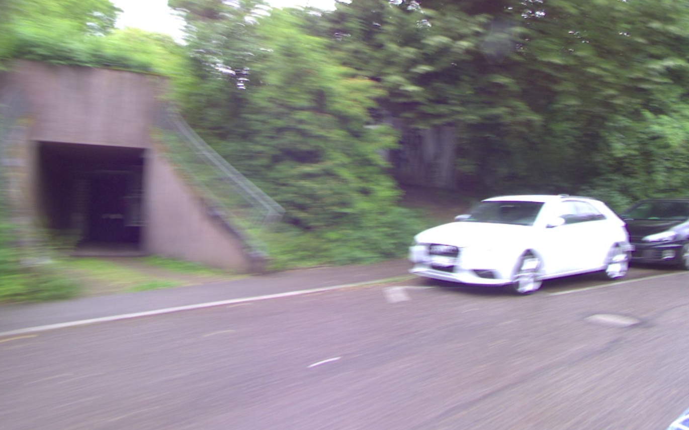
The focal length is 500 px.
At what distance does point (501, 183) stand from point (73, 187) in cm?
1742

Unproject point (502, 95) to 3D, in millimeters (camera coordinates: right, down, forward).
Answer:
(3749, -2774, 12318)

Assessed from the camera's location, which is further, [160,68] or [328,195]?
[160,68]

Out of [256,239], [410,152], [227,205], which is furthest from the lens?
[410,152]

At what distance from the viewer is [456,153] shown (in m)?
22.4

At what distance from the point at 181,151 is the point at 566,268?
10.1 meters

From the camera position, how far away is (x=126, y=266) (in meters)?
11.2

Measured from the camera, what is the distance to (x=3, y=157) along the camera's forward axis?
8.24m

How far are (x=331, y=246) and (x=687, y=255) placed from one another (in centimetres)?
684

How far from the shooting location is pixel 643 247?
422 inches

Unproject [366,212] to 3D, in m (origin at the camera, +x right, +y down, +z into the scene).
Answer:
(0.44, -0.06, 10.89)

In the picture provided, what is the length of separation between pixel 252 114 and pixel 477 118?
527cm

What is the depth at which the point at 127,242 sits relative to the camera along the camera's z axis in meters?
19.6

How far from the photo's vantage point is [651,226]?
1087cm

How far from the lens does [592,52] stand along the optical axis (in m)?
11.5

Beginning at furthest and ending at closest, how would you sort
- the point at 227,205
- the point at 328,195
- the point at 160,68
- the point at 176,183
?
the point at 160,68
the point at 176,183
the point at 227,205
the point at 328,195

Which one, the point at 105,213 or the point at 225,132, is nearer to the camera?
the point at 225,132

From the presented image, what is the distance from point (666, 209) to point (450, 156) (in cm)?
677

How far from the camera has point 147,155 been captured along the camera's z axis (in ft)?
51.3

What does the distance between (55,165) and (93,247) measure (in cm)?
360

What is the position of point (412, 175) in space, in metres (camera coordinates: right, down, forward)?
(2.32, -1.32, 17.63)

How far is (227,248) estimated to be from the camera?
31.7ft

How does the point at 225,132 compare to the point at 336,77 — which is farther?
the point at 225,132
